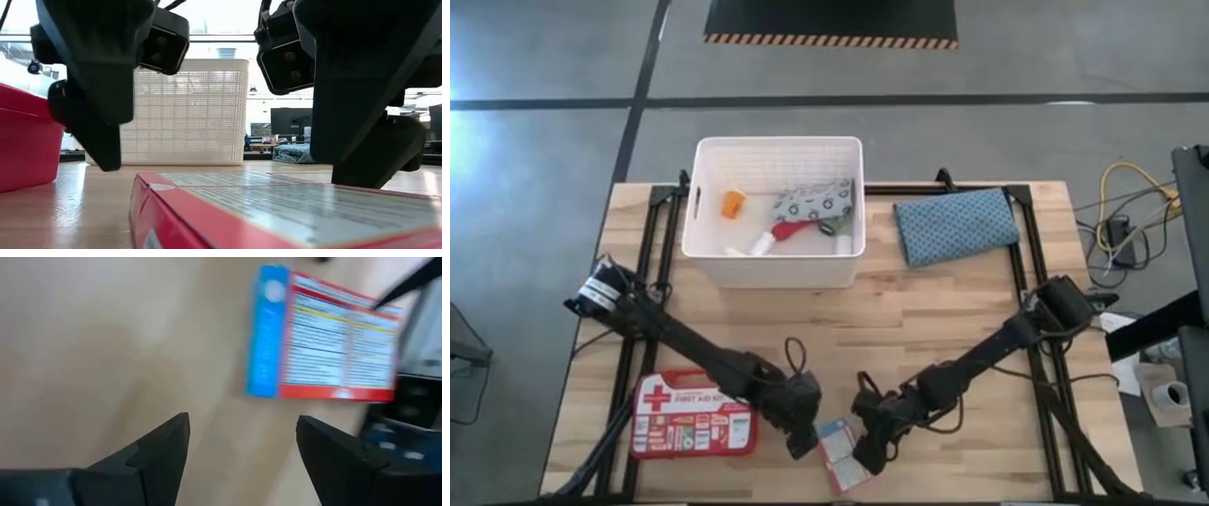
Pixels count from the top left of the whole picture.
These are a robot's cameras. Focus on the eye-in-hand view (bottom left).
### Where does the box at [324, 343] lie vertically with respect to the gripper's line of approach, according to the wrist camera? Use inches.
1.0 inches up

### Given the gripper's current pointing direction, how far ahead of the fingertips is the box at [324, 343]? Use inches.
about 2.9 inches

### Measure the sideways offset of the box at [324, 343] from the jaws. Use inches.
2.7 inches to the right

